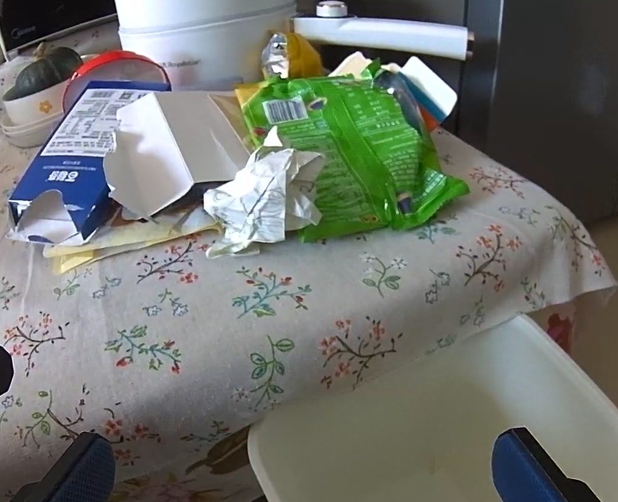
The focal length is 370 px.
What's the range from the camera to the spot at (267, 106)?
339 millimetres
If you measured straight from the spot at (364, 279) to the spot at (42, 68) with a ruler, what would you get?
511 millimetres
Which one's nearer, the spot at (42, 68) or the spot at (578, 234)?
the spot at (578, 234)
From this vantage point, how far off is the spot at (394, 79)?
359 millimetres
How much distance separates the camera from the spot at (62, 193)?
279 millimetres
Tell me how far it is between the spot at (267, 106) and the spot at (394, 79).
118 millimetres
